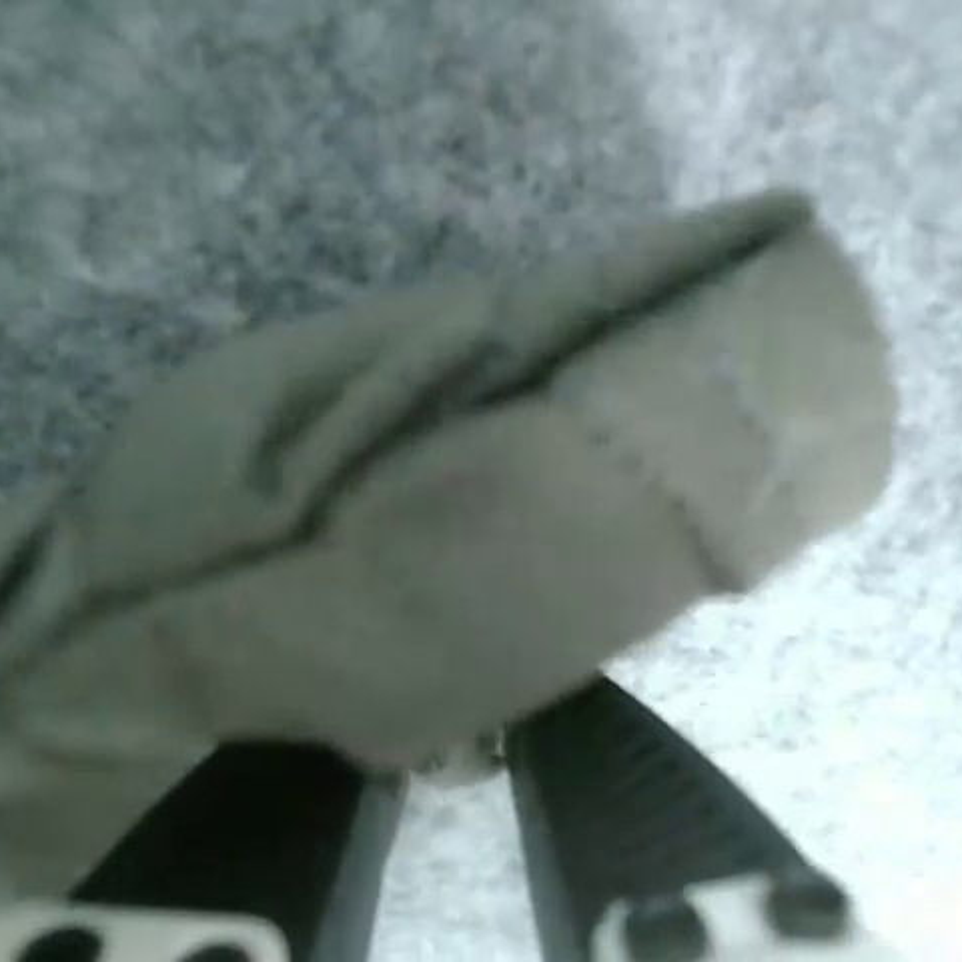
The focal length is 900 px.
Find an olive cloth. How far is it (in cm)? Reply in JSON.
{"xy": [393, 516], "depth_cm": 9.3}
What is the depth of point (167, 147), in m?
0.082
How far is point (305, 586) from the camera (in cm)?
9.5
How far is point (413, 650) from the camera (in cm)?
10.0
